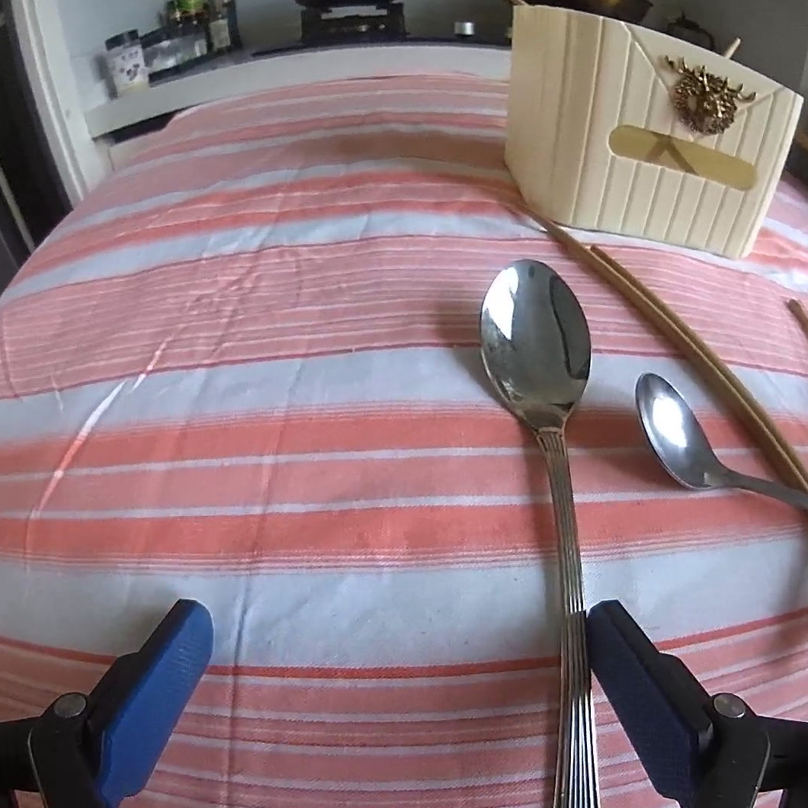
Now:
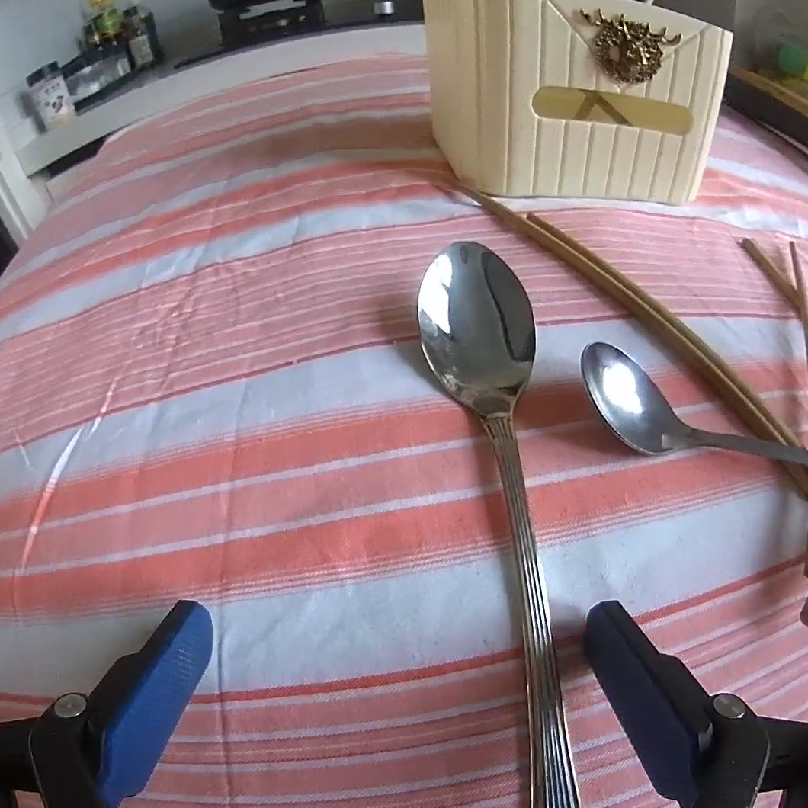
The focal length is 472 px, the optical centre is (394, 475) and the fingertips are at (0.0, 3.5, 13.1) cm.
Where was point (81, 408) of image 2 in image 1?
[125, 363]
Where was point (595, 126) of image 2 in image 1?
[664, 171]
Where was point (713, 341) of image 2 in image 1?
[755, 391]
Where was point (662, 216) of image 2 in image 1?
[717, 266]
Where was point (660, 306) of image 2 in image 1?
[709, 350]
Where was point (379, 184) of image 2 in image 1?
[448, 196]
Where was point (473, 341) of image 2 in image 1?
[533, 355]
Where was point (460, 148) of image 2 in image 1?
[532, 173]
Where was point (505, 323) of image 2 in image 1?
[566, 342]
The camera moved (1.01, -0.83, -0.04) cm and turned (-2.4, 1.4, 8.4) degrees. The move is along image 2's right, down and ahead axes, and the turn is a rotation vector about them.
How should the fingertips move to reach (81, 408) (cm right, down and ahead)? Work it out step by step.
In image 1: (125, 363)
Lens distortion: noticeable, but triangulation still works here
With the camera's turn undone = (125, 363) rotated by (2.4, -1.4, -8.4) degrees = (92, 383)
Disparity in y = 383 − 408 = -25 px
Pixels from centre = 383 − 475 = -92 px
Depth = (focal length × move down − pixels from centre × move ahead) / disparity = (472 × (-0.83) − (-92) × (-0.04)) / (-25) = (-391.76 − 3.68) / (-25) = -395.44 / (-25) = 15.8 cm
Right of the camera ≈ -12.6 cm
Down from the camera ≈ -2.7 cm
From the fingertips = (right, down, depth) − fingertips = (-12.6, -2.7, 15.8) − (0.0, 3.5, 13.1) = (-12.6, -6.2, 2.7) cm
Would the fingertips close on that exact spot? no
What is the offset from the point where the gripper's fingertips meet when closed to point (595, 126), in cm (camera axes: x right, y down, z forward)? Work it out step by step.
In image 1: (664, 171)
Lens distortion: too large to triangulate
Estimated depth ≈ 17.7 cm
Right of the camera ≈ 10.4 cm
Down from the camera ≈ -18.0 cm
From the fingertips = (right, down, depth) − fingertips = (10.4, -18.0, 17.7) − (0.0, 3.5, 13.1) = (10.4, -21.5, 4.6) cm
Would the fingertips close on that exact spot? no
